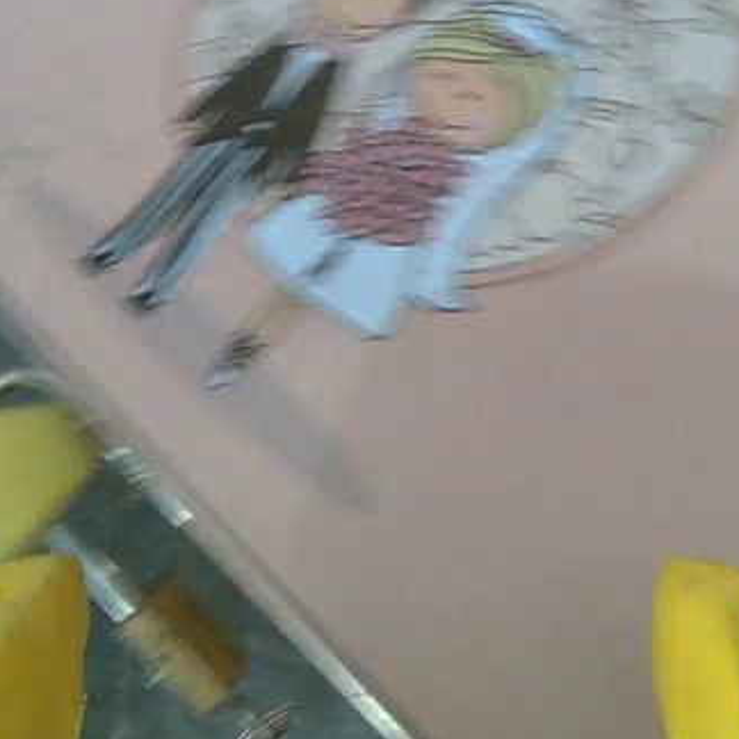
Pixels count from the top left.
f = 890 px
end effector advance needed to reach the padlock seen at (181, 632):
6.3 centimetres.
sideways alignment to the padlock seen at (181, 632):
3.9 centimetres to the left.
